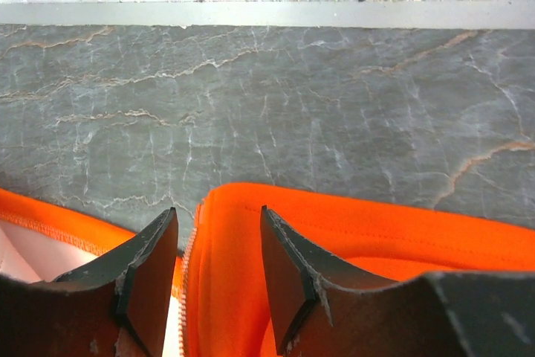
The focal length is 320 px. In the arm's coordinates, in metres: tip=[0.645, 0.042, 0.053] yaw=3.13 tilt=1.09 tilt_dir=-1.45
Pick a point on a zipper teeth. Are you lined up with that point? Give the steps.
Zipper teeth: at (194, 232)
Where the gripper would land if lowered straight down: (227, 218)
Error right in the picture ~ -0.018 m
Error up in the picture ~ -0.007 m
Picture right, in the arm's axes = (cos(yaw), sin(yaw)) = (cos(3.13), sin(3.13)) = (-1.000, 0.012)
Picture up, in the arm's axes = (-sin(yaw), cos(yaw)) = (-0.012, -1.000)
Move = error right * picture right + error up * picture up = -0.018 * (-1.000, 0.012) + (-0.007) * (-0.012, -1.000) = (0.018, 0.007) m
Target = tip + move = (0.645, 0.042) + (0.018, 0.007) = (0.663, 0.049) m
Length of the move = sqrt(0.018**2 + 0.007**2) = 0.019 m
Lined up (within 0.02 m)? 0.019 < 0.02, so yes
